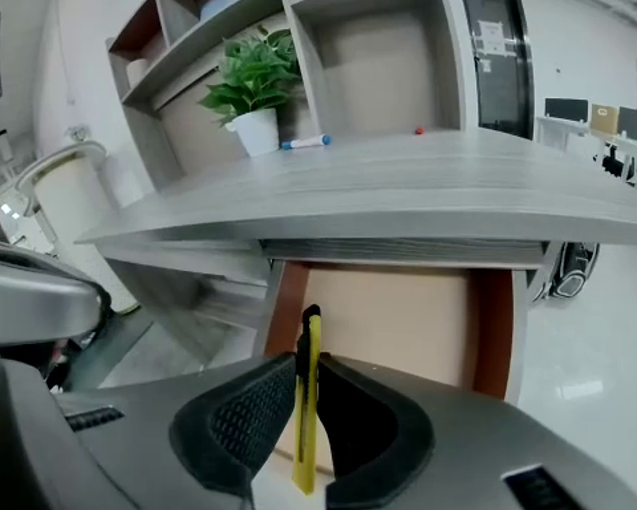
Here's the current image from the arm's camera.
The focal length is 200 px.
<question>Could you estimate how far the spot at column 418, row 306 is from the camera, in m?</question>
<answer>0.171 m</answer>
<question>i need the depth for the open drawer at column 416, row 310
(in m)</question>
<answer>0.171 m</answer>
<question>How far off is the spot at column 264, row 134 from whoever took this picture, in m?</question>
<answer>0.404 m</answer>
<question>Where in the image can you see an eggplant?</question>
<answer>Not in frame</answer>
